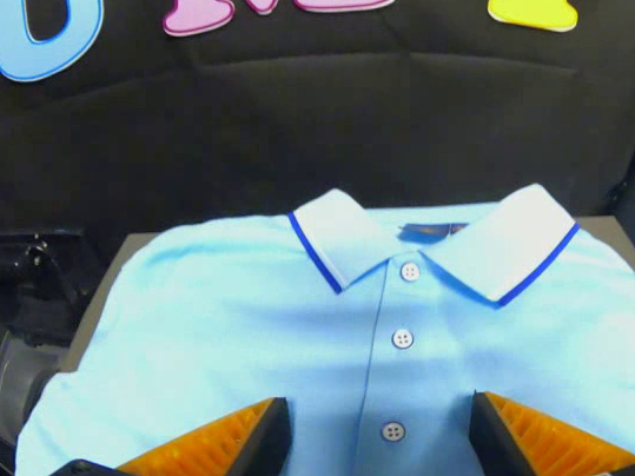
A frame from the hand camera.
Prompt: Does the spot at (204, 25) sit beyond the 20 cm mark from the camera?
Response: yes

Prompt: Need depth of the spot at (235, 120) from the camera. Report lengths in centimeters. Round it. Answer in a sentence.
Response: In camera coordinates, the spot at (235, 120) has a depth of 63 cm.

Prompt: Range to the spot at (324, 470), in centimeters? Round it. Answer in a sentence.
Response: Along the camera's viewing axis, the spot at (324, 470) is 12 cm out.

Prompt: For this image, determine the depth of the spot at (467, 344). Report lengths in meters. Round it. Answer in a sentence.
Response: From the lens, the spot at (467, 344) is about 0.15 m away.

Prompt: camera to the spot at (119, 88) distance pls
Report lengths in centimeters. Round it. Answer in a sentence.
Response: In camera coordinates, the spot at (119, 88) has a depth of 58 cm.

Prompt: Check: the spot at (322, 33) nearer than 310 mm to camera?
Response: no

